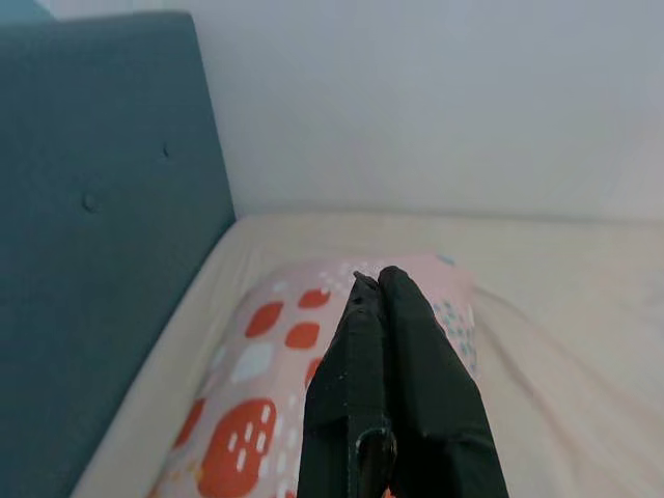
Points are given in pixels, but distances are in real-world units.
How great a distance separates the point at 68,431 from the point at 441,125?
80.3 cm

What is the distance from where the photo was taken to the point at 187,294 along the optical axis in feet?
2.609

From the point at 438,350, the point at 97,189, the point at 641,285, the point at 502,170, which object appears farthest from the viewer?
the point at 502,170

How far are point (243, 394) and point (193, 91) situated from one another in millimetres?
622

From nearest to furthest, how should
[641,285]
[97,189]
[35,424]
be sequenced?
[35,424], [97,189], [641,285]

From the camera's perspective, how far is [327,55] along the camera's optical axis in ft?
2.745

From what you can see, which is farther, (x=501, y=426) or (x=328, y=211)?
(x=328, y=211)

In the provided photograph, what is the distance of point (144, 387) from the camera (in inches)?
24.35

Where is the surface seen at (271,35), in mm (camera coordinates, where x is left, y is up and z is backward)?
(126, 415, -832)

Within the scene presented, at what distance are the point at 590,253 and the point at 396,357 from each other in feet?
2.994

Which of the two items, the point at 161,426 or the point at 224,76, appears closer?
the point at 161,426

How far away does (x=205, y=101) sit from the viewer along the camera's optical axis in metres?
0.866

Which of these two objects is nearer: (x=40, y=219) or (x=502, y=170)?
(x=40, y=219)

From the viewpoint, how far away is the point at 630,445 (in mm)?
507

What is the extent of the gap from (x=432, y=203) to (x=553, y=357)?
1.457 ft

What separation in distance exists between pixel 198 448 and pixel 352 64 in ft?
2.380

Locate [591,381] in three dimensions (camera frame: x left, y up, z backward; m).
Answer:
(-0.355, -0.186, -0.585)

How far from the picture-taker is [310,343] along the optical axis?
468 mm

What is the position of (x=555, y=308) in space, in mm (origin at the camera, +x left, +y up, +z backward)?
(-370, -103, -712)

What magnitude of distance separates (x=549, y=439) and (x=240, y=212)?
0.780 meters

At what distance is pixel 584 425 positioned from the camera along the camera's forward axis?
20.83 inches

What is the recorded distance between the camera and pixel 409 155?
0.912 metres

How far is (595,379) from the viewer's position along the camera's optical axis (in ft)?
1.931
